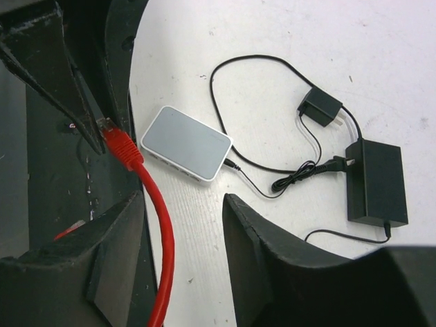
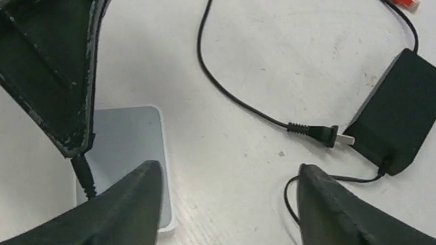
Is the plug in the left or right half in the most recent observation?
Right
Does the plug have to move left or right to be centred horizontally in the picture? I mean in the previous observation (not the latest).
Left
